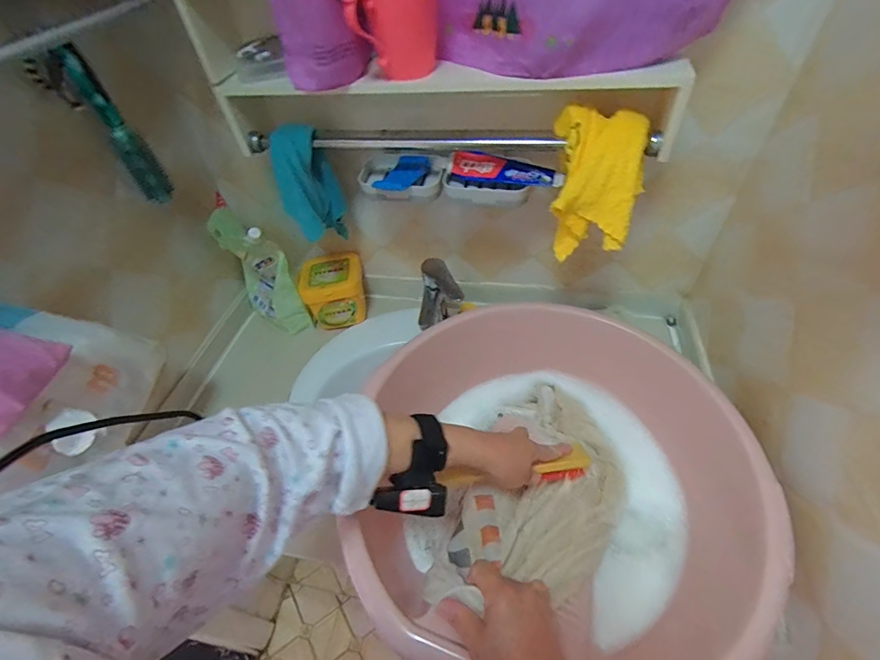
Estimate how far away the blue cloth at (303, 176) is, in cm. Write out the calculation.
Endpoints: (282, 125), (321, 238)
Actual size ≈ 19.2 cm
Size in the image = √((321 − 282)² + (238 − 125)²) = 120 px
Focal length ≈ 420 px
Depth = focal length × actual size / size in the image = 420 × 19.2 / 120 = 67.2 cm
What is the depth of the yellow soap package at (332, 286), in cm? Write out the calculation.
Endpoints: (332, 253), (332, 330)
Actual size ≈ 16.1 cm
Size in the image = 330 − 253 = 77 px
Depth = focal length × actual size / size in the image = 420 × 16.1 / 77 = 87.8 cm
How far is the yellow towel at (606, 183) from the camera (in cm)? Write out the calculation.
Endpoints: (569, 105), (562, 262)
Actual size ≈ 20.5 cm
Size in the image = √((569 − 562)² + (262 − 105)²) = 157 px
Depth = focal length × actual size / size in the image = 420 × 20.5 / 157 = 54.8 cm
